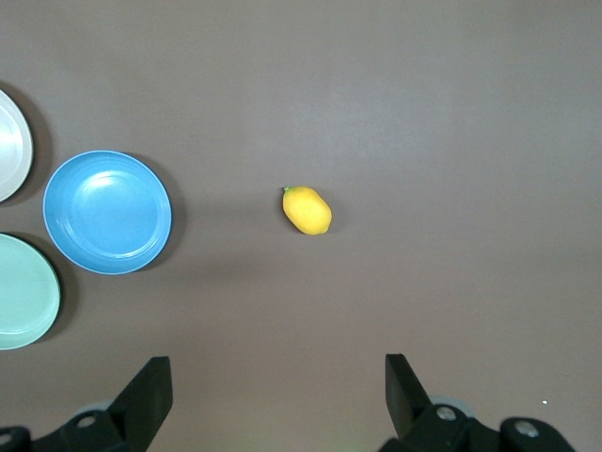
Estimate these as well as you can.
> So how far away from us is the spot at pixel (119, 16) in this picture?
55.2 cm
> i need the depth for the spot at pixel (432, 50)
57.5 cm
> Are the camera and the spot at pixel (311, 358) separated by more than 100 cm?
no
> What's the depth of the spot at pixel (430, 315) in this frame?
65.4 cm
